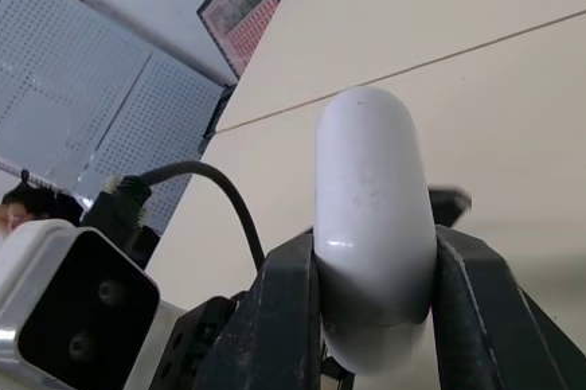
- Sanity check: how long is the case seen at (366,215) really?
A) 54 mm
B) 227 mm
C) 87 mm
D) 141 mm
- A)
